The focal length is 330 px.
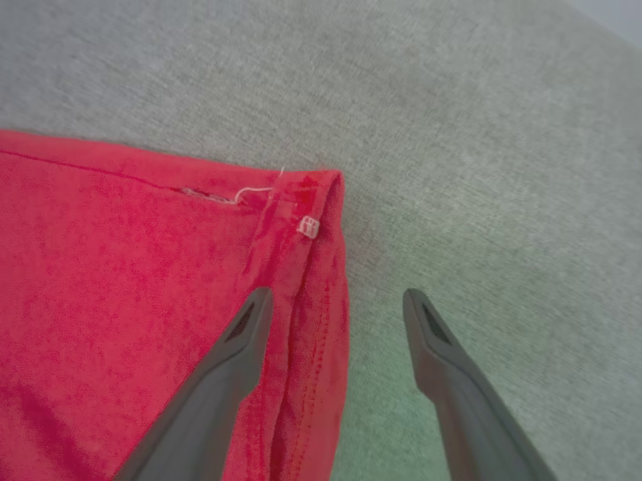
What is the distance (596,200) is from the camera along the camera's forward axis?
14.4cm

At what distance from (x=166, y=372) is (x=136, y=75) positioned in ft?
0.376

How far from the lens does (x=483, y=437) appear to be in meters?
0.059

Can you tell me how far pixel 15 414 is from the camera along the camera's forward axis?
11.1cm

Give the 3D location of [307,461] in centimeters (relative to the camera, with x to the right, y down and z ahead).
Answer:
(-0.5, 7.8, 11.6)

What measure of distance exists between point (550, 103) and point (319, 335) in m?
0.149

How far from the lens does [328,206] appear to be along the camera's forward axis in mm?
122

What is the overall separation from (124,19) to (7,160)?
0.072 metres

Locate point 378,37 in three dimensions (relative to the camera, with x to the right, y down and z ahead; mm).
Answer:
(25, -90, 144)

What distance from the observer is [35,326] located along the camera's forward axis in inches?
4.50

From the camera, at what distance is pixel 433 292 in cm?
13.0

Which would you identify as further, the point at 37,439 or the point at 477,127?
the point at 477,127

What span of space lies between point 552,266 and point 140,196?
0.167 m

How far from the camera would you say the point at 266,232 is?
0.121m

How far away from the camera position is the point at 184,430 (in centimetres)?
6.1

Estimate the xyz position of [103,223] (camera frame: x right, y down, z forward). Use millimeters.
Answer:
(-78, -6, 120)

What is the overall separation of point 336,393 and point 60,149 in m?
0.134

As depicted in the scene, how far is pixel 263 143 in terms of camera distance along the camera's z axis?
0.432ft

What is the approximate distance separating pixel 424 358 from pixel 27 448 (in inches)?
5.32
